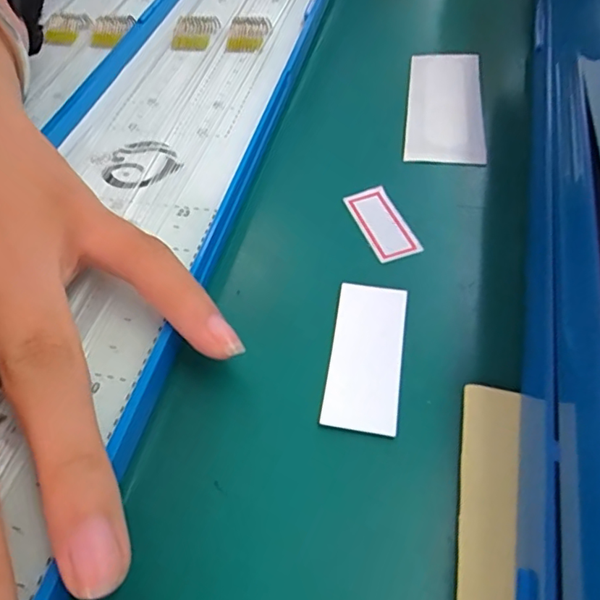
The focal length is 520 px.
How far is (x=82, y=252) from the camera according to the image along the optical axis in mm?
147

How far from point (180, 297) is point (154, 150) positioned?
3.78 inches

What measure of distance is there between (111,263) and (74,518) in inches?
2.71

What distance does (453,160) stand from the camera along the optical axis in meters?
0.199

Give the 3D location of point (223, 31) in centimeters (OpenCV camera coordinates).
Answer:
(-3.9, -13.7, 26.7)

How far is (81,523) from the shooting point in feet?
0.333

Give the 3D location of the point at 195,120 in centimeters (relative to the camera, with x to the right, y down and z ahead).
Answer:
(-4.5, -7.6, 22.2)

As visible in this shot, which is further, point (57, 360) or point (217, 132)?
point (217, 132)

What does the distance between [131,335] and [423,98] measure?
163mm

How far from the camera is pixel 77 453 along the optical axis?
0.109 meters

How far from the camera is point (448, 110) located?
0.732 feet

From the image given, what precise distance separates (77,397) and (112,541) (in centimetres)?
3.3

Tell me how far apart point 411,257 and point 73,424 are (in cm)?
11.0

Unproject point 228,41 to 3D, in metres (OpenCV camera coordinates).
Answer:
(-0.036, -0.129, 0.263)

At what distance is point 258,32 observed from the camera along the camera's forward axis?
265mm

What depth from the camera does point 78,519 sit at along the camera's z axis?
102 millimetres

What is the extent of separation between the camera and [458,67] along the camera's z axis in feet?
0.817

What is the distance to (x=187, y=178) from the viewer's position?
0.195 metres
